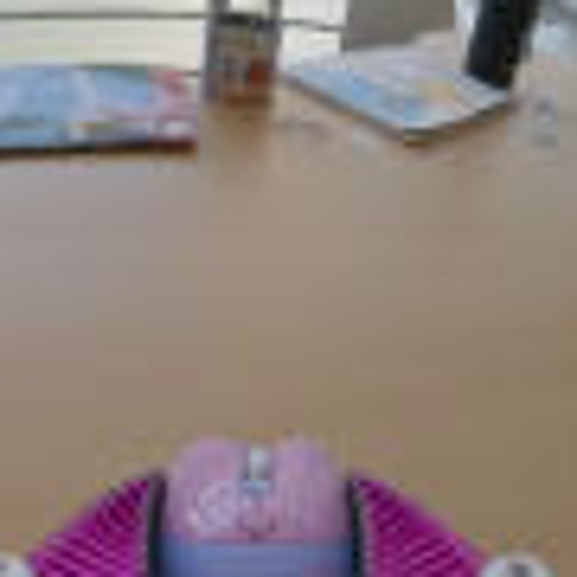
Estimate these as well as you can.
- From the camera, how far is the point at 105,35?
A) 357 cm
B) 521 cm
C) 168 cm
D) 245 cm
- C)
- Who's farther from the camera here, the point at 144,169 or the point at 458,516?
A) the point at 458,516
B) the point at 144,169
- B)
- Judging from the image, how far is the point at 144,169 from the point at 567,471?
A) 76 cm
B) 35 cm
- B)
- Estimate the distance between the camera and the point at 484,439.
A) 18 cm
B) 27 cm
- B)
- Please verify whether the lens is less than 11 cm from the point at 567,471.
A) No
B) Yes
- A)
- Give me the range from the camera to the point at 522,298.
A) 8 cm
B) 37 cm
C) 17 cm
- B)
- How far off is the point at 560,451 from whoever took this picture?
A) 45 cm
B) 74 cm
C) 27 cm
- C)
